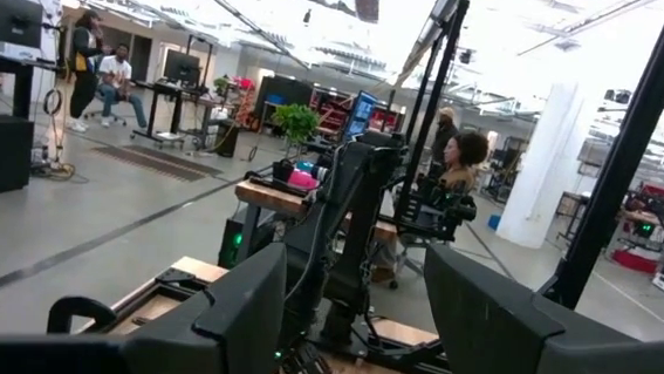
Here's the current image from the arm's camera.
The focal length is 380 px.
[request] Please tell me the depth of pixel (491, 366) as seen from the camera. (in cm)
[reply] ~7.2cm.
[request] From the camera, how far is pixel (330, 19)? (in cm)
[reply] ~520.3cm.
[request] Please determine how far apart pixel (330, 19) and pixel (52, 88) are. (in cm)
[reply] ~339.5cm.
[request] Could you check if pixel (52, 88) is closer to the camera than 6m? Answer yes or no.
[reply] Yes.
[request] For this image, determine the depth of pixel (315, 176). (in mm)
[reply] ~2159mm.
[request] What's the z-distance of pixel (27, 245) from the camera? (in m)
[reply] ~2.329m.
